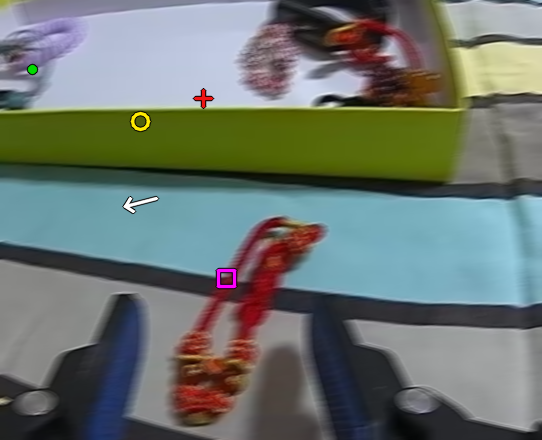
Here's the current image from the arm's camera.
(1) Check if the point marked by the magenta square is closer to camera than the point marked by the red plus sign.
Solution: Yep.
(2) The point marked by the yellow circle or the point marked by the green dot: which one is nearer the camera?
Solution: the point marked by the yellow circle
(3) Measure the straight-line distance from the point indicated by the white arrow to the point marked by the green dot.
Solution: Straight line: 5.5 inches.
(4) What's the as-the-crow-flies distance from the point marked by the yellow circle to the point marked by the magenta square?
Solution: Close to 2.6 inches.
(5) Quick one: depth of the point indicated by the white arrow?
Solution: The camera is 7.2 inches from the point indicated by the white arrow.
